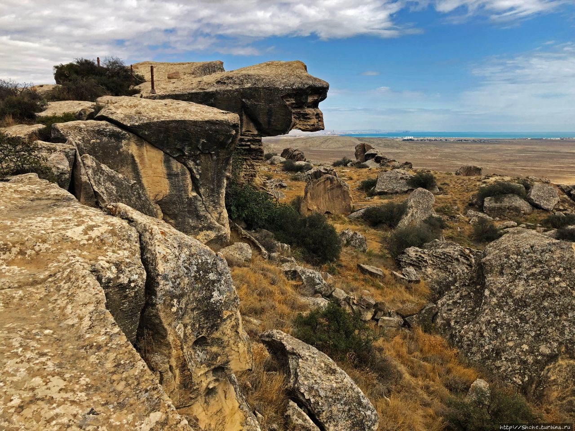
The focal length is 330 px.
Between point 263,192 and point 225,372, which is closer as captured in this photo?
point 225,372

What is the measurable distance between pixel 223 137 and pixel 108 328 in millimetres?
8238

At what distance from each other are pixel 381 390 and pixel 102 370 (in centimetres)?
545

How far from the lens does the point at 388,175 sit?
102ft

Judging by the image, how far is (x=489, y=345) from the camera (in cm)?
771

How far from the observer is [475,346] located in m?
7.91

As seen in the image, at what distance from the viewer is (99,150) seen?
26.8 feet

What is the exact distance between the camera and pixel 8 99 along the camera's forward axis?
37.6 ft

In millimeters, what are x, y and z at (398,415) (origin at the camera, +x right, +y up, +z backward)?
(1914, -3459, -5617)

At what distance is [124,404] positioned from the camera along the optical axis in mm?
2029

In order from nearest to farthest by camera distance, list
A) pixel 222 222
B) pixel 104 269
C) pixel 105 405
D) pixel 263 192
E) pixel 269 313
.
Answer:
pixel 105 405
pixel 104 269
pixel 269 313
pixel 222 222
pixel 263 192

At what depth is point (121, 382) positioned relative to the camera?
213cm

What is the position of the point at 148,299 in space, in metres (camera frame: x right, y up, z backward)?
(-1.36, -0.82, -3.18)

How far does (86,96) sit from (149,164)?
8.55 metres

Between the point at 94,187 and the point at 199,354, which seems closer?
the point at 199,354

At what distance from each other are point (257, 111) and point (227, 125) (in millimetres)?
3949

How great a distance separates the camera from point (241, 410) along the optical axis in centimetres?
393

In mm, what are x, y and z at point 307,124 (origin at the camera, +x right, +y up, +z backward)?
(905, 4047, -14391)

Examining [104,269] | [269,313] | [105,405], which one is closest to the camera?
[105,405]

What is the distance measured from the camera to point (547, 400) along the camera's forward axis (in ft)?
21.9

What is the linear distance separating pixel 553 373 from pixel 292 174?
31.4 meters

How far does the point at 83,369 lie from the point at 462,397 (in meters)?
7.09
